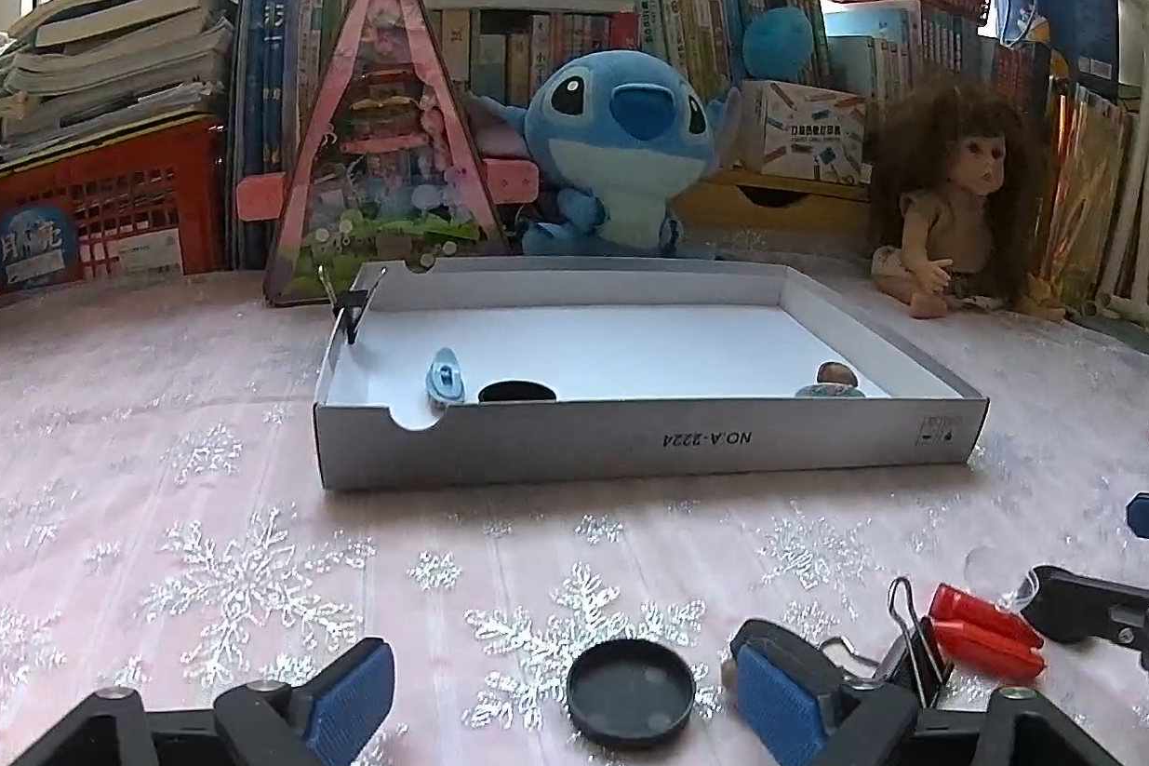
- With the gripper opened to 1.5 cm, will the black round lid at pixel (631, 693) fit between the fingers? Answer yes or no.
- no
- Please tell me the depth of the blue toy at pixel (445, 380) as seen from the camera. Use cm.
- 31.8 cm
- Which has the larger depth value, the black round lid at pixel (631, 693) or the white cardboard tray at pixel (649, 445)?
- the white cardboard tray
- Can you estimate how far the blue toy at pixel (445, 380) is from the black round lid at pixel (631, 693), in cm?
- 19.0 cm
